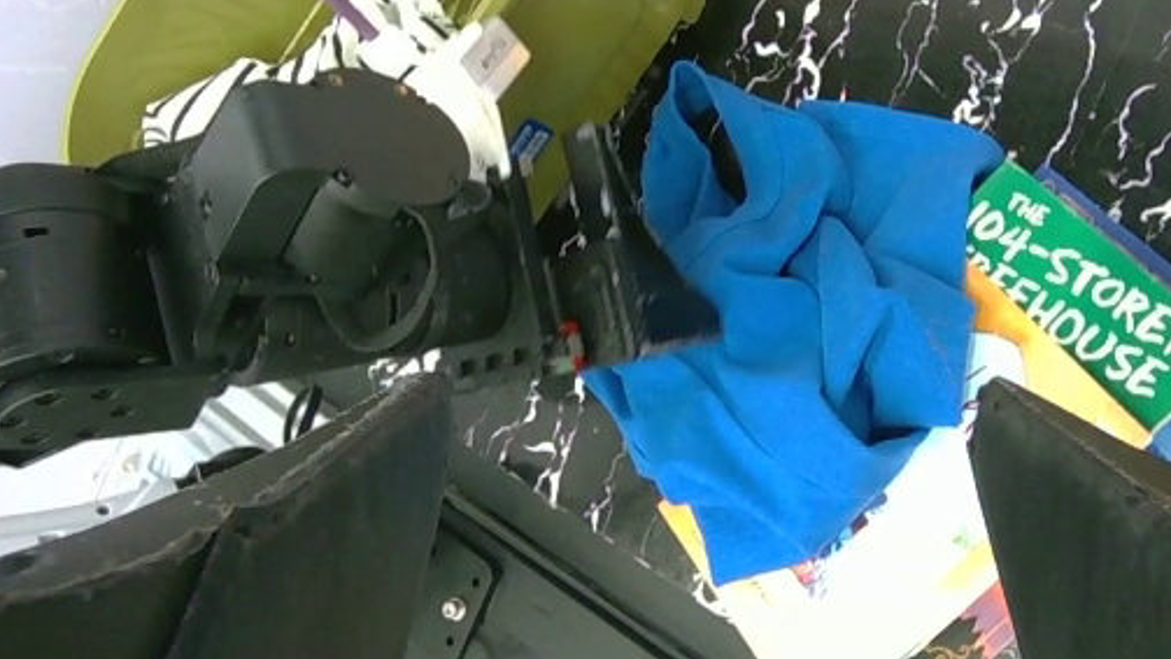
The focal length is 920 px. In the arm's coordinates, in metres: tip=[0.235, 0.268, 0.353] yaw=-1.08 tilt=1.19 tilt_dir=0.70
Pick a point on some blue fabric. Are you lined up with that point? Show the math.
Blue fabric: pixel (781, 424)
Spot straight below the gripper: (1029, 486)
Offset right in the image ≈ -0.084 m
Offset up in the image ≈ 0.025 m
Image right, in the arm's axes = (cos(yaw), sin(yaw)) = (cos(-1.08), sin(-1.08)) = (0.471, -0.882)
Image up, in the arm's axes = (-sin(yaw), cos(yaw)) = (0.882, 0.471)
Move = offset right × image right + offset up × image up = -0.084 × (0.471, -0.882) + 0.025 × (0.882, 0.471) = (-0.018, 0.086) m
Goal = tip + move = (0.235, 0.268) + (-0.018, 0.086) = (0.217, 0.354) m
Distance to move = √((-0.018)² + 0.086²) = 0.088 m
Lined up (within 0.02 m)? 0.088 ≥ 0.02, so no
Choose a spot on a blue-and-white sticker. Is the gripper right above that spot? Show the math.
Blue-and-white sticker: pixel (531, 138)
Spot straight below the gripper: (1029, 486)
Offset right in the image ≈ -0.231 m
Offset up in the image ≈ 0.190 m
Image right, in the arm's axes = (cos(yaw), sin(yaw)) = (cos(-1.08), sin(-1.08)) = (0.471, -0.882)
Image up, in the arm's axes = (-sin(yaw), cos(yaw)) = (0.882, 0.471)
Move = offset right × image right + offset up × image up = -0.231 × (0.471, -0.882) + 0.190 × (0.882, 0.471) = (0.059, 0.293) m
Goal = tip + move = (0.235, 0.268) + (0.059, 0.293) = (0.294, 0.561) m
Distance to move = √(0.059² + 0.293²) = 0.299 m
Lined up (within 0.02 m)? 0.299 ≥ 0.02, so no
